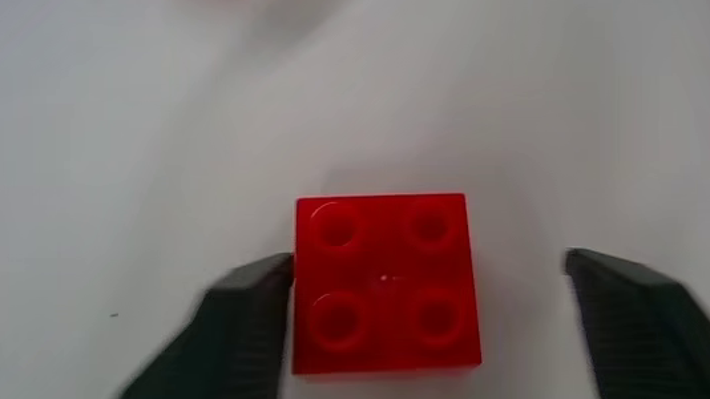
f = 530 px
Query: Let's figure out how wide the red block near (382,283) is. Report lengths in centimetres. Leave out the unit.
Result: 3.1
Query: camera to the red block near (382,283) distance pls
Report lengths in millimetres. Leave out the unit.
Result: 90
